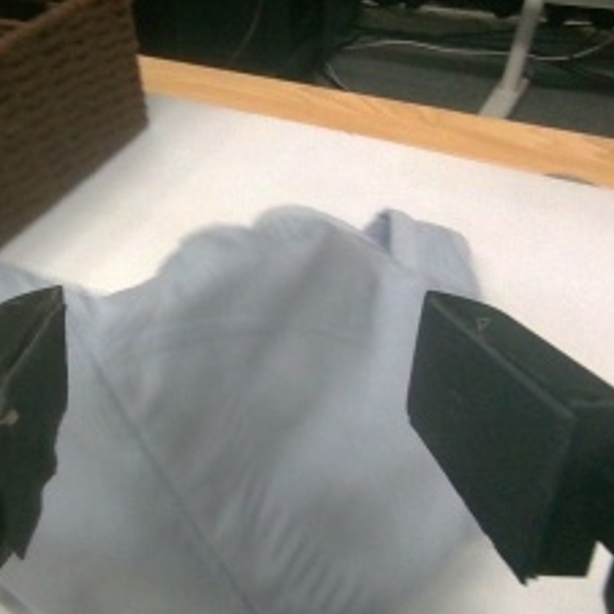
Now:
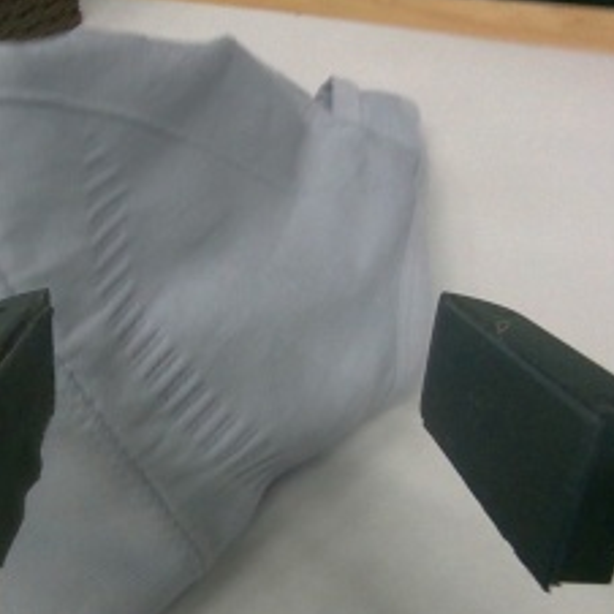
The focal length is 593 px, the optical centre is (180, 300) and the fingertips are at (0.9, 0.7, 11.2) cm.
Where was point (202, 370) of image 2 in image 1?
[292, 512]
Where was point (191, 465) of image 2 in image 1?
[280, 587]
